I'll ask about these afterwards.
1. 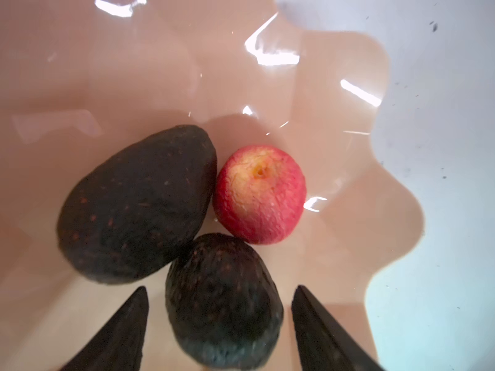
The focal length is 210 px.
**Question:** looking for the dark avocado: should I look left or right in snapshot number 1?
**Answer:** Left

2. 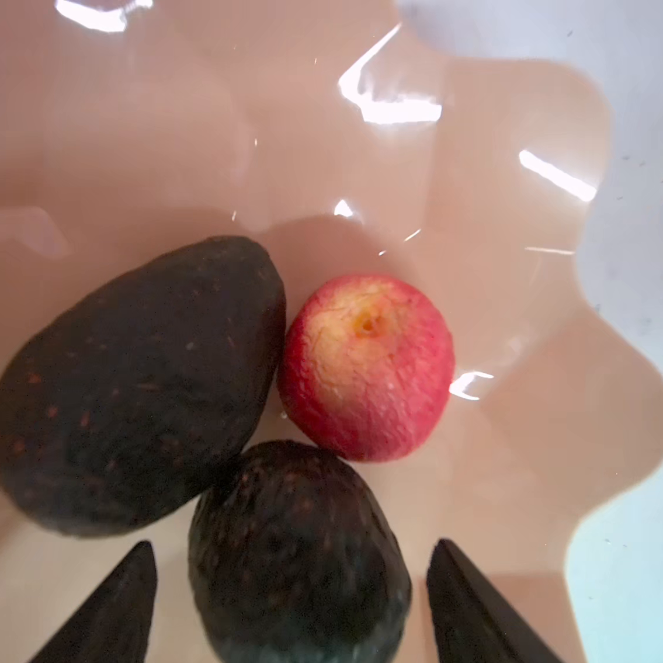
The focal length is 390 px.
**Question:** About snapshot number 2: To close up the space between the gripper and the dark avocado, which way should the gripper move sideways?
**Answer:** Left

